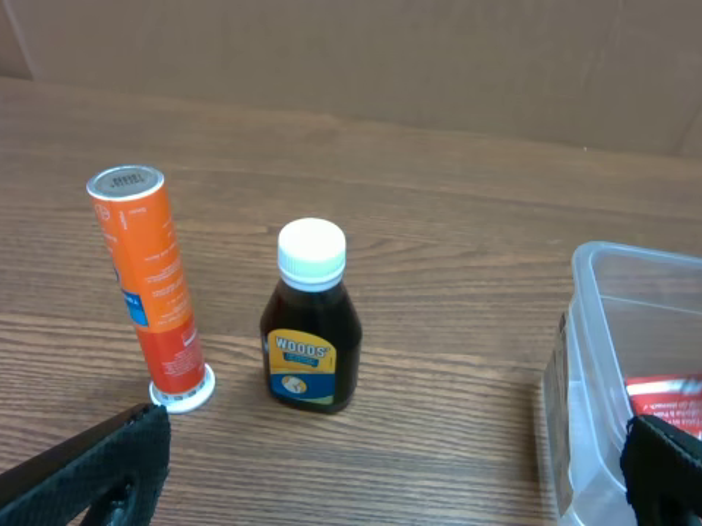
For alignment with the white cap at (310,235), the direction of travel is left.
The camera sees the white cap at (310,235) at a depth of 8.2 inches.
